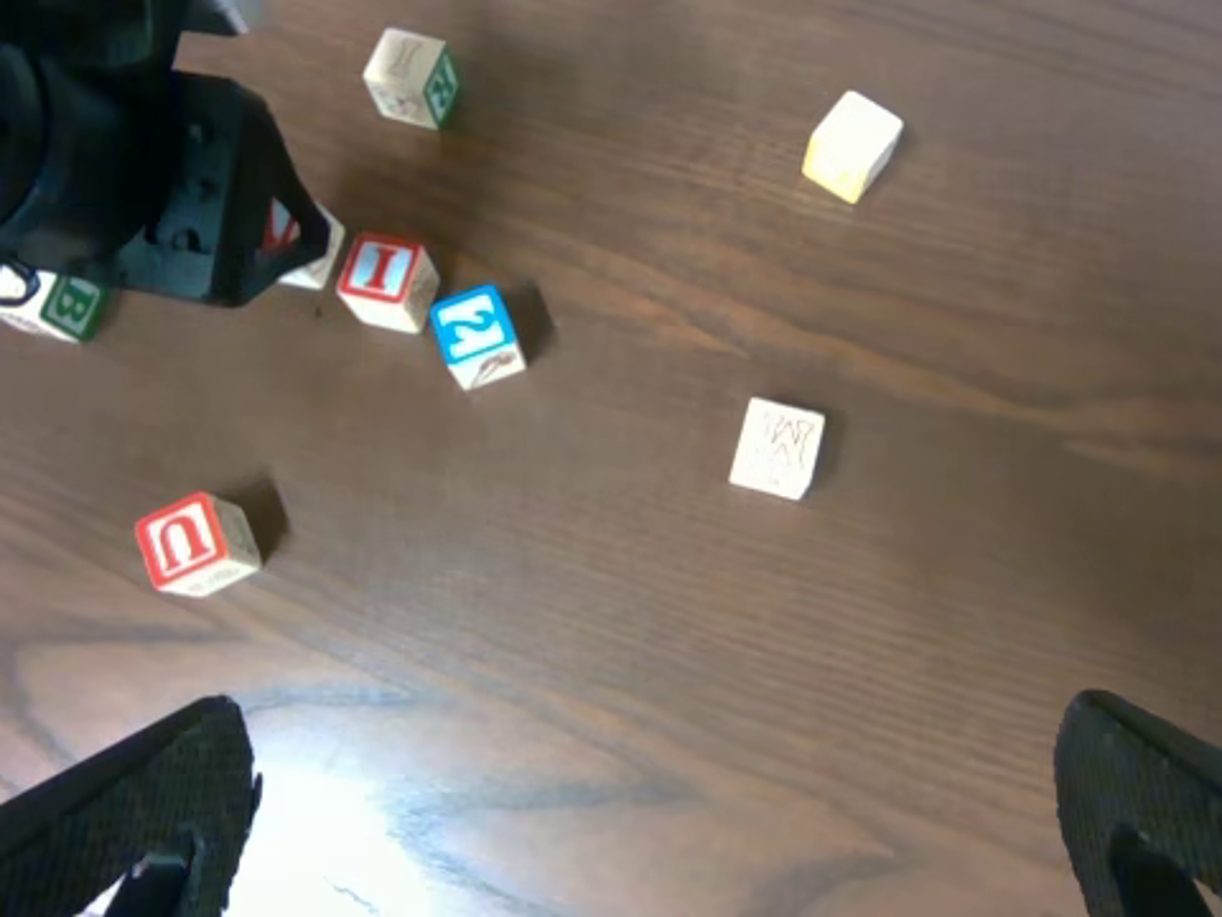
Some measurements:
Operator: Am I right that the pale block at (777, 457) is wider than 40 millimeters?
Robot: no
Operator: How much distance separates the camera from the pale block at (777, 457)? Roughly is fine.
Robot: 32 centimeters
